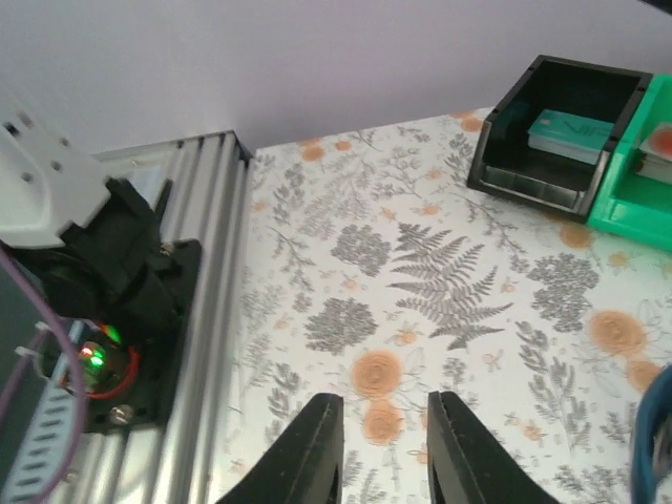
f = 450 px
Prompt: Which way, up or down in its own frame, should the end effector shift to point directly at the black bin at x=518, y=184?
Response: It's down in the gripper's frame.

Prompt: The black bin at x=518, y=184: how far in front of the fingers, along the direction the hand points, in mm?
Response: About 352 millimeters, forward only.

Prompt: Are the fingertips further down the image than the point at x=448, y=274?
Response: Yes.

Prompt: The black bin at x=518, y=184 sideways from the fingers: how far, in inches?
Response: Roughly 4.7 inches to the right.

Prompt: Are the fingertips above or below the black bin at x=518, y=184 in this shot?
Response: In the shot, the fingertips are below the black bin at x=518, y=184.

